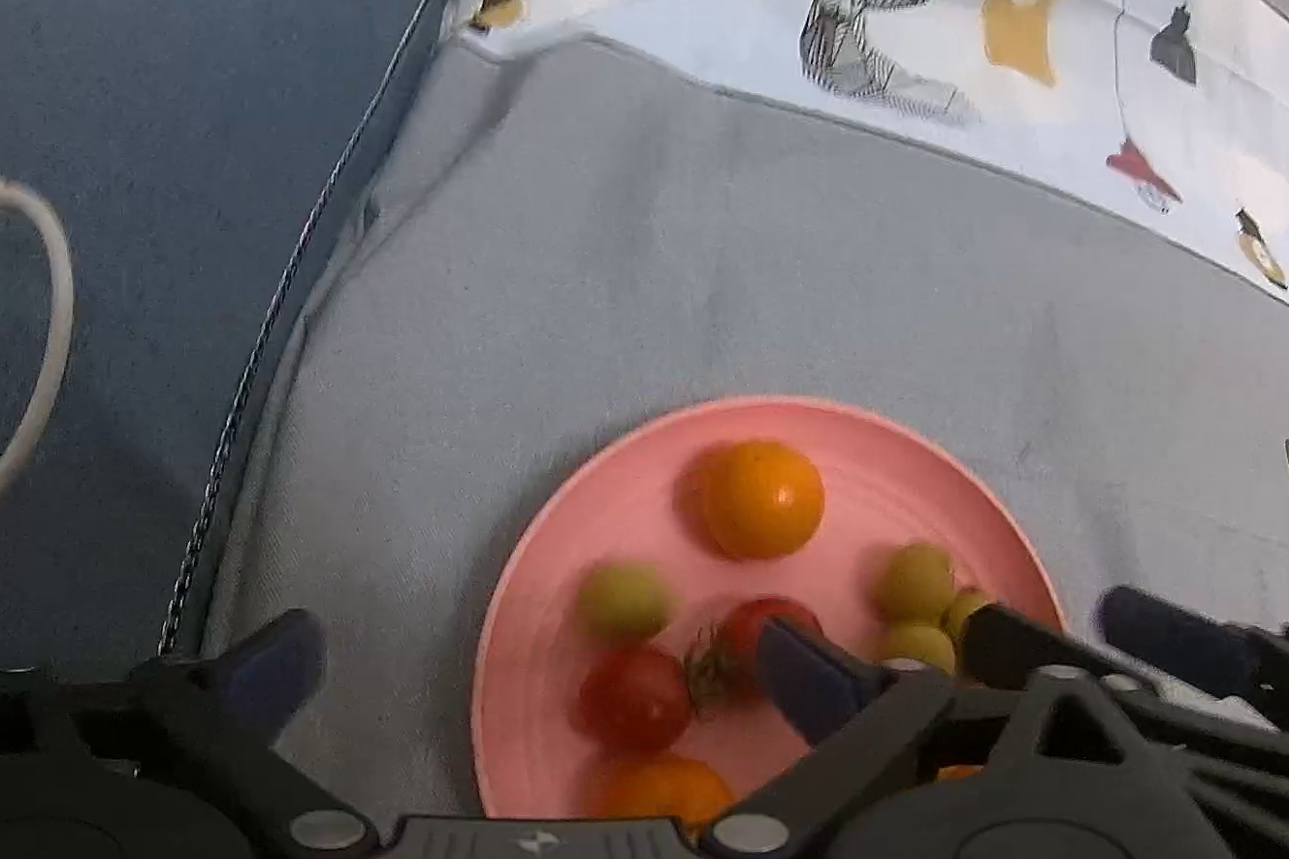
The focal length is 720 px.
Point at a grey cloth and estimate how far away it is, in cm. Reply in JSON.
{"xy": [597, 241], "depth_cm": 29.1}
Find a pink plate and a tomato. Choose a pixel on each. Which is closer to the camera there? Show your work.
Pink plate: at (893, 486), depth ≈ 23.1 cm
Tomato: at (635, 701), depth ≈ 18.6 cm
Compare the depths: 18.6 < 23.1
Closer to the camera: tomato
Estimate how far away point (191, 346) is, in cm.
18.3
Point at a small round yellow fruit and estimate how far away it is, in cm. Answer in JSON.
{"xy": [915, 587], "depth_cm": 20.8}
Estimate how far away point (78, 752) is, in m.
0.07
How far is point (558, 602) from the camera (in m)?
0.21
